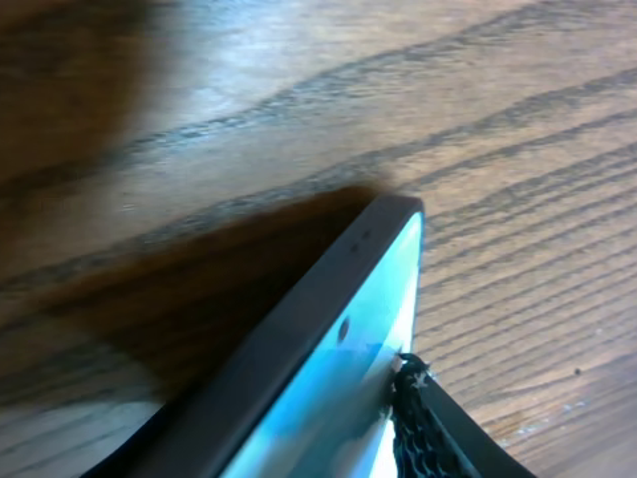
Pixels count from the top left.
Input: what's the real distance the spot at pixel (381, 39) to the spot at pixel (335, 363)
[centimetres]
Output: 5.7
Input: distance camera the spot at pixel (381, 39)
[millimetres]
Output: 78
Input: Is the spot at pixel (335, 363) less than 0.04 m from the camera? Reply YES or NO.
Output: NO
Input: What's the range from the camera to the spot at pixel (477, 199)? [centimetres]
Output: 10.7
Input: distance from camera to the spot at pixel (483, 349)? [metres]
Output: 0.138
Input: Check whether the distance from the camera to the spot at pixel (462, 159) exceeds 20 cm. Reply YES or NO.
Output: NO
